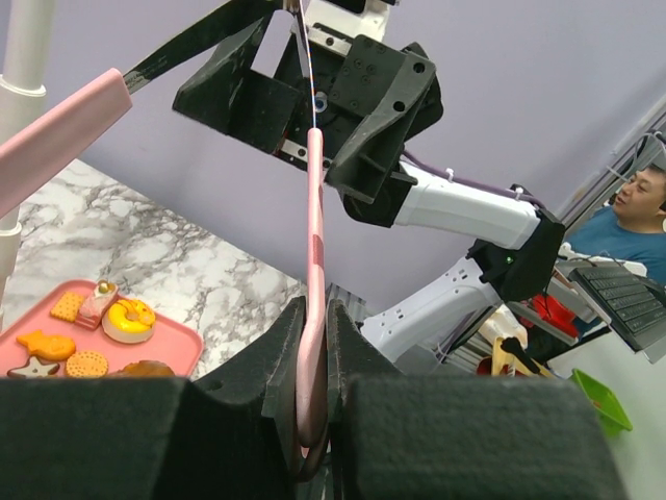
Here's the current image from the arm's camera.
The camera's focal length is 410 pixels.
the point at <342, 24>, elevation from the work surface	0.496 metres
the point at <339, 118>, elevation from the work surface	0.443 metres
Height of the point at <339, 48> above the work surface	0.483 metres
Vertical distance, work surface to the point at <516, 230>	0.406 metres
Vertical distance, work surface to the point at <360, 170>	0.433 metres
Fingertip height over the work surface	0.427 metres
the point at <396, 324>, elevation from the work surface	0.202 metres
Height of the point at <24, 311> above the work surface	0.000 metres
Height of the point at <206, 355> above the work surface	0.000 metres
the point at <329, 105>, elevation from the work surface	0.447 metres
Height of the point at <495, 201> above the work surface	0.422 metres
